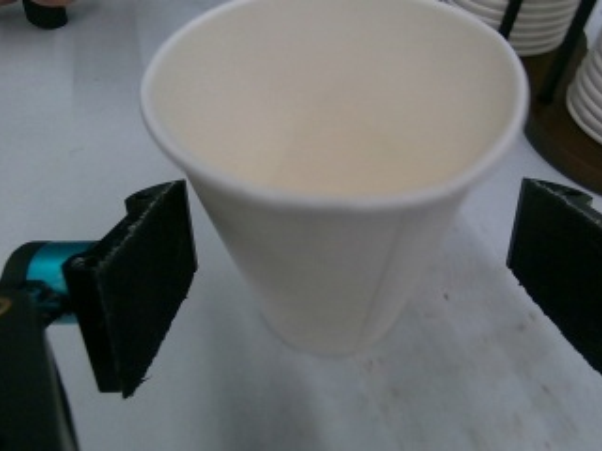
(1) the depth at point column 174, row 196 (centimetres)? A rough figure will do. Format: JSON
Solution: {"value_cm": 9}
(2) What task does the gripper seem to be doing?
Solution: Picking up or releasing a cup
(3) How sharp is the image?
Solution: The image is somewhat soft and grainy, with no very crisp detail.
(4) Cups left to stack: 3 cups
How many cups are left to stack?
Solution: There are 3 cups left to stack.
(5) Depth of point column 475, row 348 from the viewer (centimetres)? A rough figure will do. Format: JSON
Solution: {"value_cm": 13}
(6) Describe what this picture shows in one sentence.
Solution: An empty white cup stands on a pale, slightly marked surface between two black gripper fingers, with stacks of white items in a dark rack behind it.
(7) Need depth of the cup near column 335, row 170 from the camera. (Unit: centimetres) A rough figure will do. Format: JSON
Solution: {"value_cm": 13}
